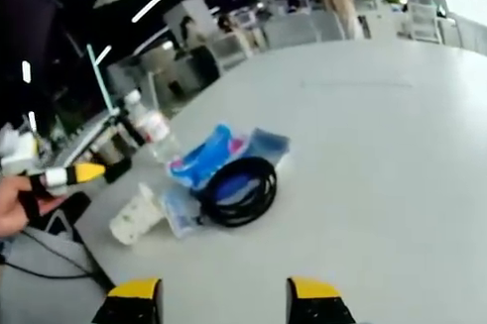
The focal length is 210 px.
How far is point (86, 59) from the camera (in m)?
0.484
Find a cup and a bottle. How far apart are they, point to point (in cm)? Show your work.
Cup: pixel (142, 213), depth ≈ 28.9 cm
Bottle: pixel (151, 122), depth ≈ 39.3 cm
Gap in the image plane ≈ 16.8 cm
Depth gap = 39.3 − 28.9 = 10.4 cm
Straight-line distance = √(gap in the image plane² + depth gap²) = √(16.8² + 10.4²) = 19.8 cm
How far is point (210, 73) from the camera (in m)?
3.370
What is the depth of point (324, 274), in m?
0.165
